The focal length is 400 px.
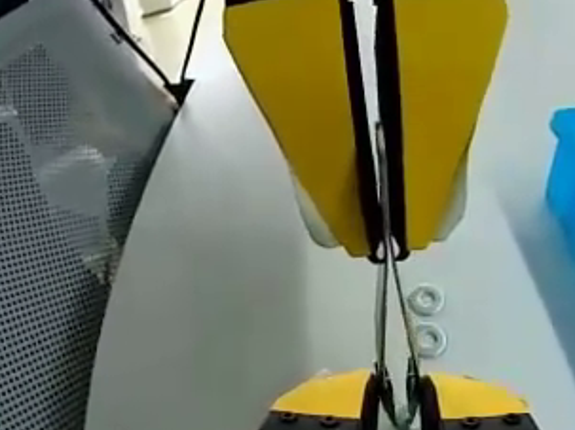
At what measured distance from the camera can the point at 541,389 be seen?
12.3 centimetres

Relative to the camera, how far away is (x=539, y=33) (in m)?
0.345

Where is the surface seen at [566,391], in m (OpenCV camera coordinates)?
(0.103, 0.073, 0.118)

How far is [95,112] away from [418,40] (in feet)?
0.905

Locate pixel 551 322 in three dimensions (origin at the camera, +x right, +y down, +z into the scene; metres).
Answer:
(0.109, 0.049, 0.140)

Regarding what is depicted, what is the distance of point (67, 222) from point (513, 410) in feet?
0.820

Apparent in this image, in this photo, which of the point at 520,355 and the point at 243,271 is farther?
the point at 243,271

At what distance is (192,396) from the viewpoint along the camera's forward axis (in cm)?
15.9

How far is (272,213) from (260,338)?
0.077 metres

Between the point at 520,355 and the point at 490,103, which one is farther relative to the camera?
the point at 490,103

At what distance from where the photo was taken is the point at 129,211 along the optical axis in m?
0.280

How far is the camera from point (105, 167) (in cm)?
27.0

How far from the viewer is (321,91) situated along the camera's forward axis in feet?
0.204

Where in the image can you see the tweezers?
[397, 385]

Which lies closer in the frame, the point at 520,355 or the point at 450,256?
the point at 520,355

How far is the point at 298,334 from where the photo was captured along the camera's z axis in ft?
0.559

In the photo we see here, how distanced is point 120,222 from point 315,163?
0.240 meters

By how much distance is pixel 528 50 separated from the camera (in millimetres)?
317
